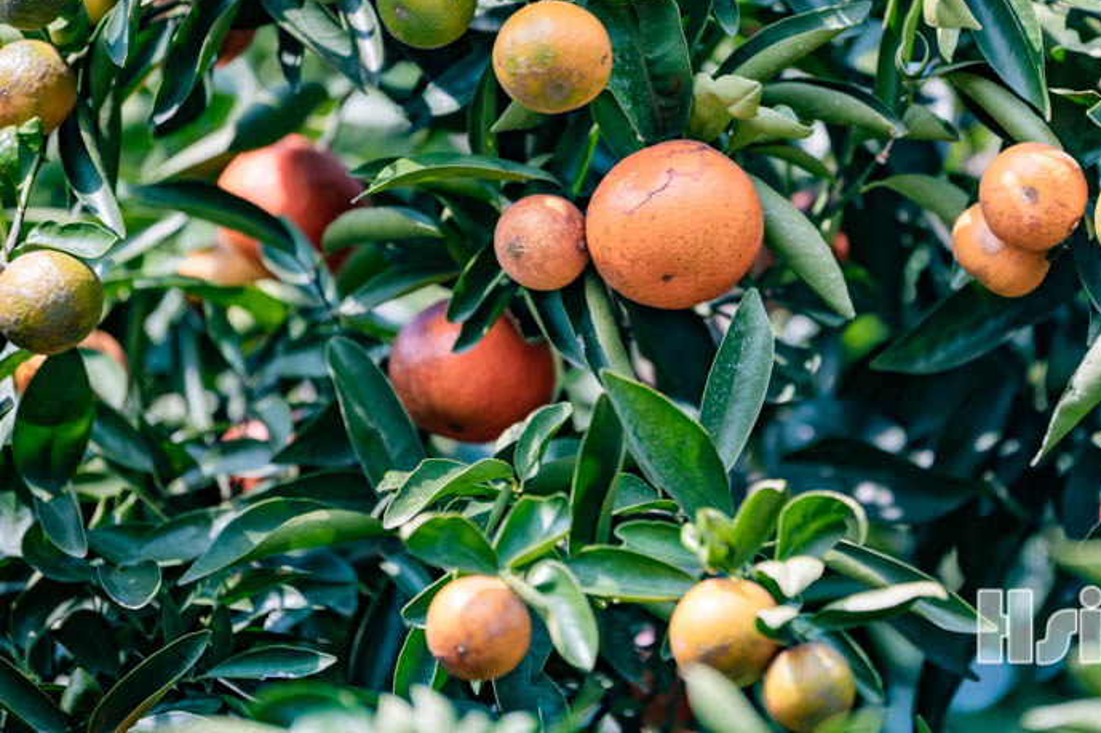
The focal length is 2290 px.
Quick one: is the ripe orange fruit @ (675, 225) under 0.097 m wide?
yep
longest dimension the green leaf @ (454, 171)
0.077 m
How much distance separates the camera from the ripe orange fruit @ (675, 225)?
0.942 m
